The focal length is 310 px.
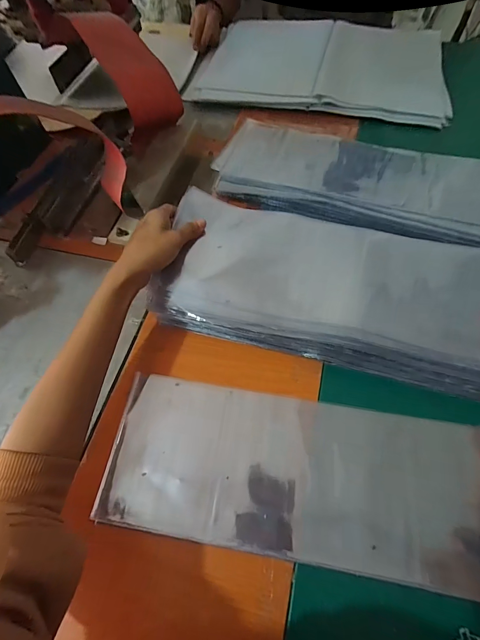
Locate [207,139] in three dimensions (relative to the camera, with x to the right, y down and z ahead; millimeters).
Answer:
(-59, -324, 561)

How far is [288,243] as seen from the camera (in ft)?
1.235

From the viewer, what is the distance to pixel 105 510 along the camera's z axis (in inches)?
11.75

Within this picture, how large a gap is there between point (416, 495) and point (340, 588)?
10.7 centimetres

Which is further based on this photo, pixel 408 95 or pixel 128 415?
pixel 408 95

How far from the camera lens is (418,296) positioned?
0.337 meters

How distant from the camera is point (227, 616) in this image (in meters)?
0.260

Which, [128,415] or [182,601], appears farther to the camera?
[128,415]

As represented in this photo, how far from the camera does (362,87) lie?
0.576 meters

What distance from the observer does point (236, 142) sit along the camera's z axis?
503 mm

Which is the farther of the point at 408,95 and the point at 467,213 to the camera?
the point at 408,95

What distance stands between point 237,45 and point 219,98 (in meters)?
0.180

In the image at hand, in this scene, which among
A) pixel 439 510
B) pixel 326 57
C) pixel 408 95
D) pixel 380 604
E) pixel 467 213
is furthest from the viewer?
pixel 326 57

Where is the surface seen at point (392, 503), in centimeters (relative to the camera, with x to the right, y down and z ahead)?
(14.1, 16.9, 28.9)

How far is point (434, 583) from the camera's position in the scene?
259 mm

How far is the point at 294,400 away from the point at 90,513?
8.87 inches

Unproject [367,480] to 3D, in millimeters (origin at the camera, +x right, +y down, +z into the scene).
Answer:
(121, 153, 298)

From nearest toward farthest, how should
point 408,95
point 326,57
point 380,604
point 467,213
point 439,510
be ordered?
point 380,604 → point 439,510 → point 467,213 → point 408,95 → point 326,57

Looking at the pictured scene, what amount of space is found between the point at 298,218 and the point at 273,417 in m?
0.242

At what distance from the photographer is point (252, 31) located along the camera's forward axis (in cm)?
71.3

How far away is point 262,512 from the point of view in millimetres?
292

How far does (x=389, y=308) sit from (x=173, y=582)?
1.069 ft

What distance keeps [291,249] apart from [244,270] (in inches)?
2.50
